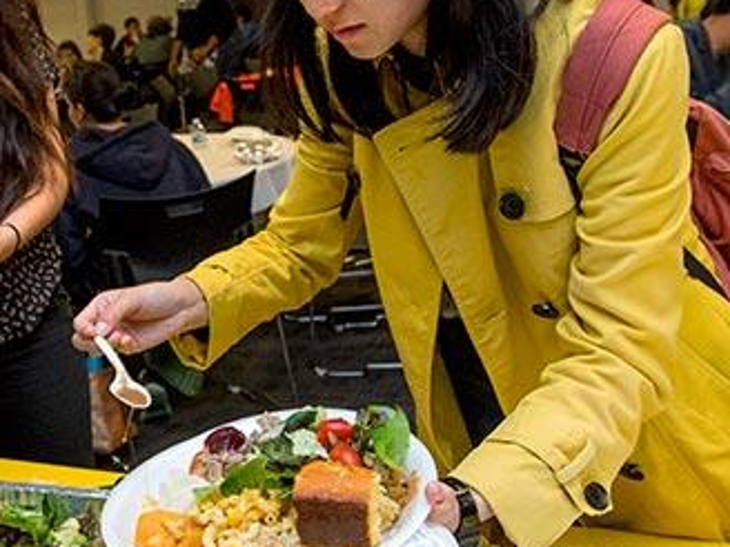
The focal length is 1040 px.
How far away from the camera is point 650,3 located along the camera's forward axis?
1.25 meters

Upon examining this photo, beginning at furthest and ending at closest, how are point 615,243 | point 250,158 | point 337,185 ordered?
point 250,158, point 337,185, point 615,243

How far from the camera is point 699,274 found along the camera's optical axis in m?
1.41

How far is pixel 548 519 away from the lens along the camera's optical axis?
3.50ft

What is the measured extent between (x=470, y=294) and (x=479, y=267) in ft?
0.13

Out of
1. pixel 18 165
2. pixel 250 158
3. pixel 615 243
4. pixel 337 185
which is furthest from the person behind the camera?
pixel 250 158

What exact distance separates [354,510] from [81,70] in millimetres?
3625

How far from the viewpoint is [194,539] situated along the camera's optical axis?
1.05 m

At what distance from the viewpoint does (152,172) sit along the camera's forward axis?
4066mm

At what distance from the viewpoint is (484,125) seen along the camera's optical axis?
1.20 meters

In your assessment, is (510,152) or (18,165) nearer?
(510,152)

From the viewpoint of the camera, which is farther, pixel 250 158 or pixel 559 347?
pixel 250 158

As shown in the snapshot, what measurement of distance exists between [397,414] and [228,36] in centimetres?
810

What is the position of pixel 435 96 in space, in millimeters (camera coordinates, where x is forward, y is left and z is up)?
(1299, -81, 216)

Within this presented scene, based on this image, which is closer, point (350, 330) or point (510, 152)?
point (510, 152)

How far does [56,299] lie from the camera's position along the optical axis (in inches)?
79.0

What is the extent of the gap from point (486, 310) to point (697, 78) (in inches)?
137

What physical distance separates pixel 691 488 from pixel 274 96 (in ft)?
2.39

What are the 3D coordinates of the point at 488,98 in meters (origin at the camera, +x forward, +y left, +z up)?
(1.19, -0.13, 0.19)

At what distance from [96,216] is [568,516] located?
126 inches

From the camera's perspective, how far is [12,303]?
186cm

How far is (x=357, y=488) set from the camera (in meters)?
1.03

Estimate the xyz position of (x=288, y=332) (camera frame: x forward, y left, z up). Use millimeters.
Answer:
(5201, 390, -292)
